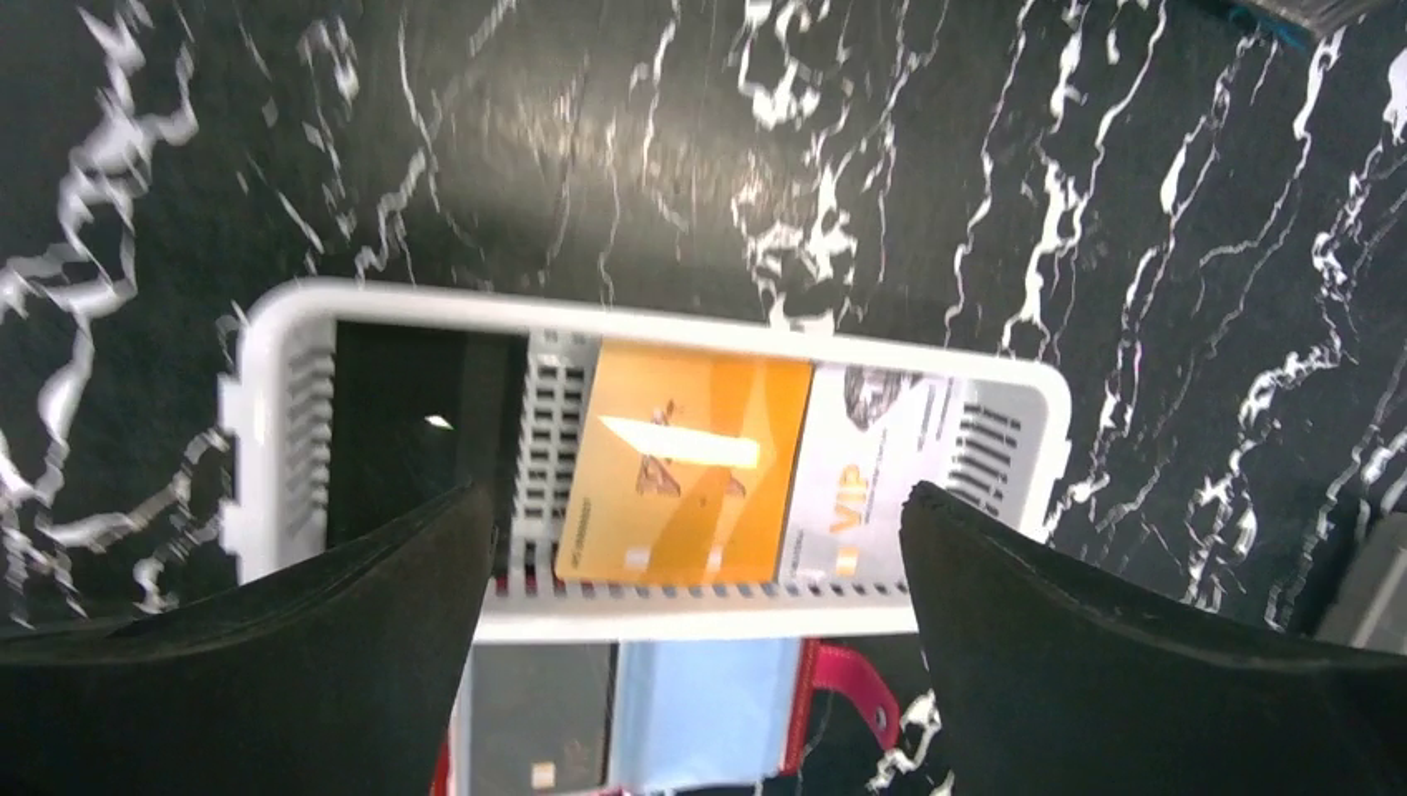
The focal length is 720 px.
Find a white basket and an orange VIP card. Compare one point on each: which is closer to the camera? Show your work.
White basket: at (276, 402), depth ~ 19.5 cm
Orange VIP card: at (686, 460), depth ~ 24.8 cm
Comparison: 19.5 < 24.8
Answer: white basket
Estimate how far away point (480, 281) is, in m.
0.237
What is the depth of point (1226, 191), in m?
0.312
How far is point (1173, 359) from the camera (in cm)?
32.9
